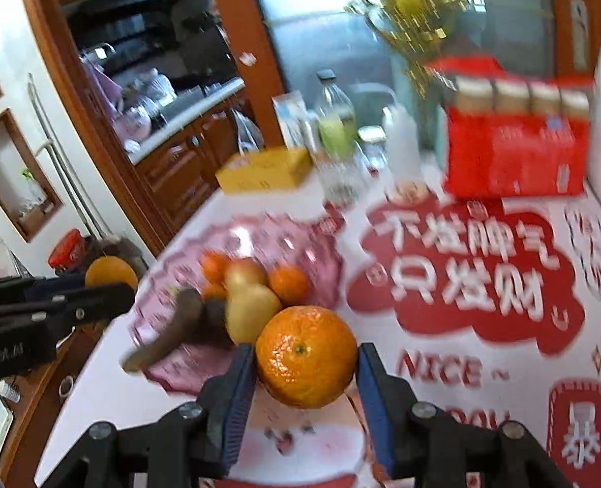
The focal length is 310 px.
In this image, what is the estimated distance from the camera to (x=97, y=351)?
42.2 cm

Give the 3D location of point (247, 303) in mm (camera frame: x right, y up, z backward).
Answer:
(-57, -63, -324)

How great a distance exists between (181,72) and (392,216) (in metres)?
2.206

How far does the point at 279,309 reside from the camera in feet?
1.109

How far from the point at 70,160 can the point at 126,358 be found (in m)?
1.297

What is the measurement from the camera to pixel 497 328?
0.963 ft

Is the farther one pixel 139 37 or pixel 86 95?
pixel 139 37

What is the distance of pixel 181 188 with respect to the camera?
4.888 feet

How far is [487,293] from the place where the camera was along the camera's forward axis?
33.1 cm

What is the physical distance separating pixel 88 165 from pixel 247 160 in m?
0.924

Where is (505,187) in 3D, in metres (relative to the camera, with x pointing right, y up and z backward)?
(0.333, 0.100, -0.423)

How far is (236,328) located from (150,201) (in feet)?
3.693

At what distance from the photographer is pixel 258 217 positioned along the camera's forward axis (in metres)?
0.449

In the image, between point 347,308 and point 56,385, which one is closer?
point 347,308

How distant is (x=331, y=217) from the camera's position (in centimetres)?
51.5

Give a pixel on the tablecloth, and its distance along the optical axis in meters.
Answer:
(482,357), 0.276 meters

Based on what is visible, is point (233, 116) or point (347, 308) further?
point (233, 116)

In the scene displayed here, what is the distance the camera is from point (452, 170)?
45.1 cm
